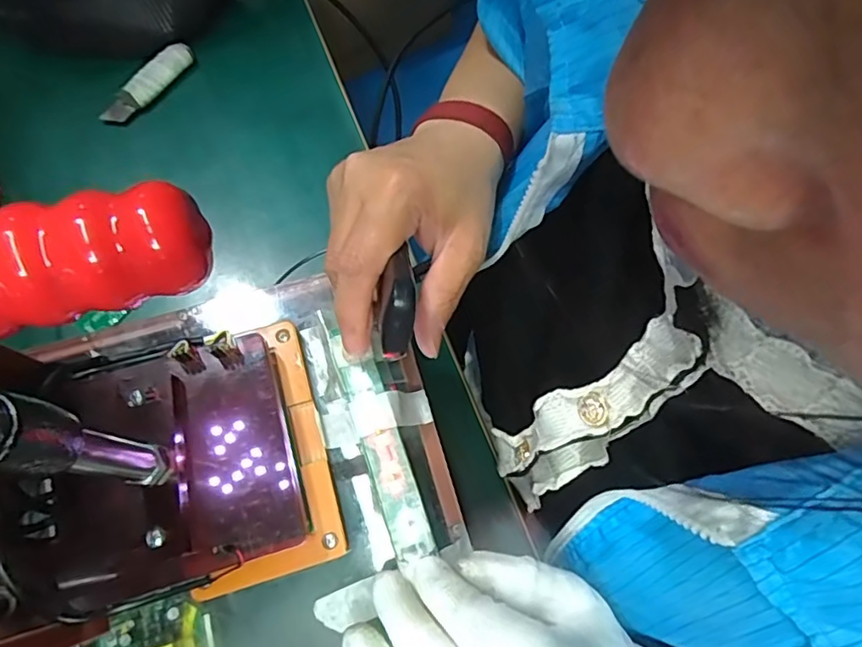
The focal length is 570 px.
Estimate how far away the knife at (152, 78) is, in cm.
45.7
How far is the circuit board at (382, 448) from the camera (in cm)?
27.3
